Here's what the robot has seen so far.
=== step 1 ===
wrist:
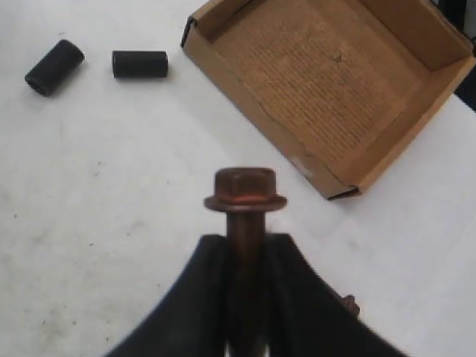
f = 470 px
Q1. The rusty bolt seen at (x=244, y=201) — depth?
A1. About 10.8 cm.

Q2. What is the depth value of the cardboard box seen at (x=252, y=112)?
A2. About 30.8 cm.

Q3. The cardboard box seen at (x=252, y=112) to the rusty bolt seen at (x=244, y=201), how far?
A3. About 20.6 cm.

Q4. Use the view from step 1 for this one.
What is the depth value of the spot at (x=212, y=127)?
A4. About 31.5 cm.

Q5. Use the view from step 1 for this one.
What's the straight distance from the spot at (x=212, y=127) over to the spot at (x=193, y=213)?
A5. About 6.0 cm.

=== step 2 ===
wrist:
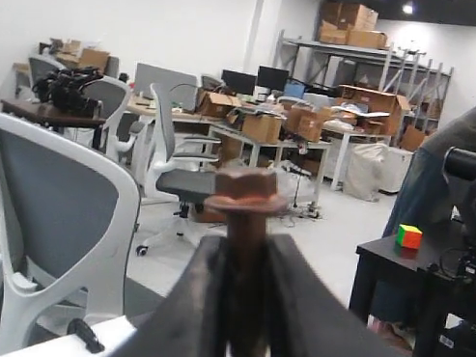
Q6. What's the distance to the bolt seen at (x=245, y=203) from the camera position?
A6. About 10.8 cm.

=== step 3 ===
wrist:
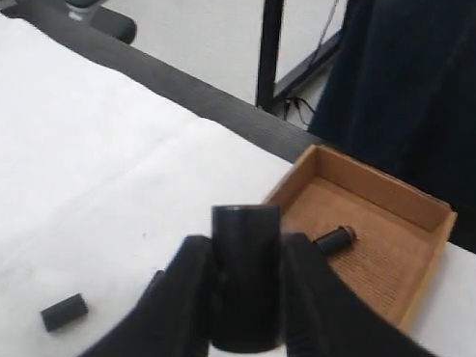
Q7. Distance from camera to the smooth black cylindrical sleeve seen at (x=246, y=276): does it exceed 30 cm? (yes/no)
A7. No.

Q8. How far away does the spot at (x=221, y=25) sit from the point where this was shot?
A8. About 216.6 cm.

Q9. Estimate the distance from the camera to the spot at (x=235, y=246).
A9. About 11.0 cm.

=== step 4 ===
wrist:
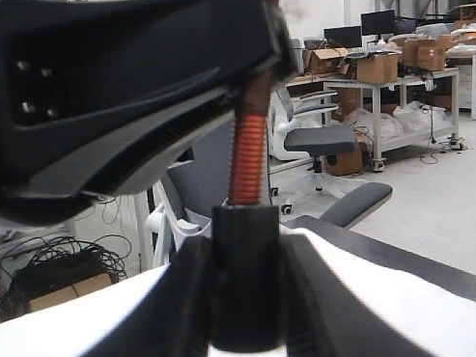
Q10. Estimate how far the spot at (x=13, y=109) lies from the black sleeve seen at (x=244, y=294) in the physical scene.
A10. About 7.2 cm.

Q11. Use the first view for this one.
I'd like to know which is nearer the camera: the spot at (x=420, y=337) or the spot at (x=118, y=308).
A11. The spot at (x=118, y=308).

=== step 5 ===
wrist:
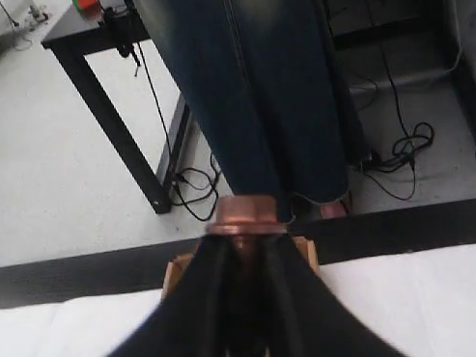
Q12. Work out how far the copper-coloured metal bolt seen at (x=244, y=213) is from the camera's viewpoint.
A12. About 11.2 cm.

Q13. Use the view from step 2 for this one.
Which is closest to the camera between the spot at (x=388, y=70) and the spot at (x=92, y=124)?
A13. The spot at (x=92, y=124).

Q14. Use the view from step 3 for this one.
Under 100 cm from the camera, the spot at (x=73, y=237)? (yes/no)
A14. Yes.

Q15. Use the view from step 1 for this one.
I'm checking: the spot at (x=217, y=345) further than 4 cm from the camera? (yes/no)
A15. Yes.

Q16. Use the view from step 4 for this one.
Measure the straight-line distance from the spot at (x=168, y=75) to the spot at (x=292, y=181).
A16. About 322.6 cm.

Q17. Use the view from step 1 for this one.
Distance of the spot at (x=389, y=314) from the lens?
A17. About 31.9 cm.

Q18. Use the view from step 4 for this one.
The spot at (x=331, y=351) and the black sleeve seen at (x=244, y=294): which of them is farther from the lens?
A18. The black sleeve seen at (x=244, y=294).

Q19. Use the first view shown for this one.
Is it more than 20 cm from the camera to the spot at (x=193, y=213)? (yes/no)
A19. Yes.

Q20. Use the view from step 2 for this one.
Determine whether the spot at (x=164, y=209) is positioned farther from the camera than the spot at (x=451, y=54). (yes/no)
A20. No.

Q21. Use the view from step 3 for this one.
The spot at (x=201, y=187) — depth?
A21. About 51.3 cm.

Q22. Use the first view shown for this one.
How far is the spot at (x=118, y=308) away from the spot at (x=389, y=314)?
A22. About 17.3 cm.

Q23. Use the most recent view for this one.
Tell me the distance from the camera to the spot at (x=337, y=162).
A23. About 119.3 cm.

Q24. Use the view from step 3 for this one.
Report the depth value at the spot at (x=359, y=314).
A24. About 8.2 cm.

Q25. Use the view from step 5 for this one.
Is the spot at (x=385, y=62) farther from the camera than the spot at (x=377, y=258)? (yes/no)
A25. Yes.

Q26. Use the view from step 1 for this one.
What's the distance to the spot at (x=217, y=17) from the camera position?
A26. About 30.8 cm.

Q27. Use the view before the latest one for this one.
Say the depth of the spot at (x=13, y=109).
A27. About 11.7 cm.

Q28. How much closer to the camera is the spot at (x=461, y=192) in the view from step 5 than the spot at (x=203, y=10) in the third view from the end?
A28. 87.8 cm.

